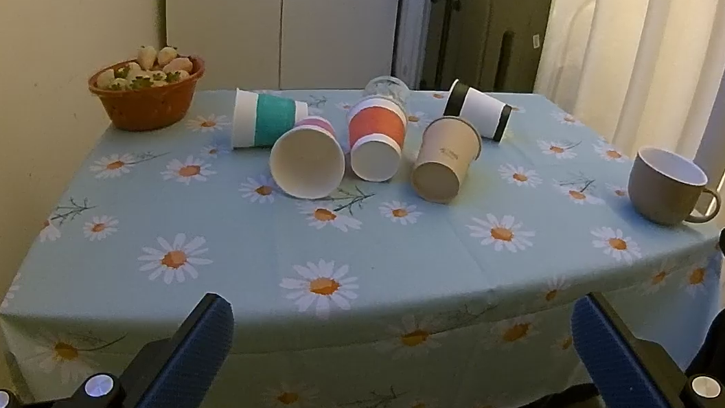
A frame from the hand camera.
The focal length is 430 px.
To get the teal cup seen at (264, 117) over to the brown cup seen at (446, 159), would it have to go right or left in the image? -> right
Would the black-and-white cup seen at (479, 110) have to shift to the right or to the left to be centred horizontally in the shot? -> left
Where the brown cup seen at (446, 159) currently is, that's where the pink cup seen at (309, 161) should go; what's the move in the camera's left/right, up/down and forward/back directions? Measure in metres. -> right: 0.136, then up: 0.002, then forward: 0.015
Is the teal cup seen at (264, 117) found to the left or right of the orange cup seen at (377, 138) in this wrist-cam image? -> left
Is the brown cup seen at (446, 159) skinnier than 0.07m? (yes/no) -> Yes
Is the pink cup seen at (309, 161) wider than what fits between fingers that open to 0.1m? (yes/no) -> No
